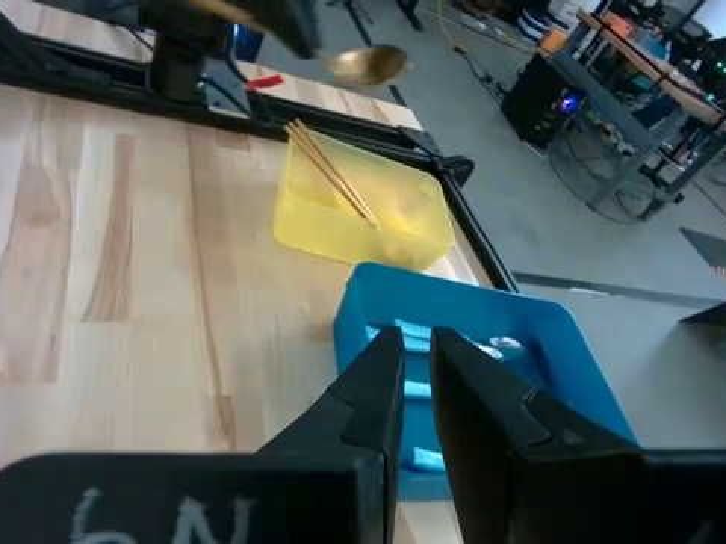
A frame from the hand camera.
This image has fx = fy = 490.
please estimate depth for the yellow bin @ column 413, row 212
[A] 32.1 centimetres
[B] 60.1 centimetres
B
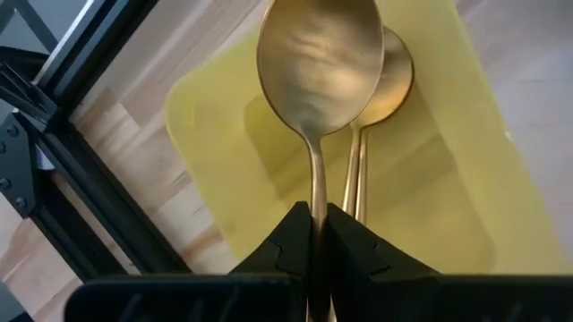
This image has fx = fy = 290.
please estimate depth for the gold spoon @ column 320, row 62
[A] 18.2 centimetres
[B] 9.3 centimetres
B
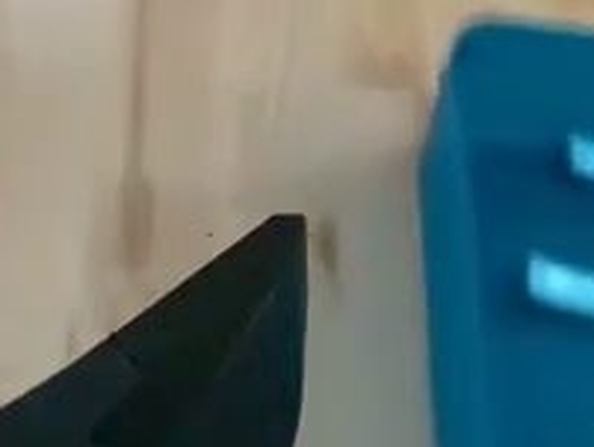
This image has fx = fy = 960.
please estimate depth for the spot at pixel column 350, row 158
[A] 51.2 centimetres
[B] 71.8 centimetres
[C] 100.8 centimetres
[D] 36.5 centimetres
D
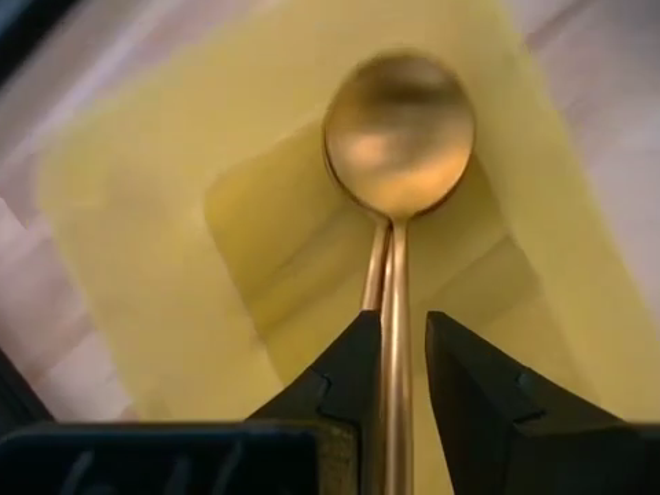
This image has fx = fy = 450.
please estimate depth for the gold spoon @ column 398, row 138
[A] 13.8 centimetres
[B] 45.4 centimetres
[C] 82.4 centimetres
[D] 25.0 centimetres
A
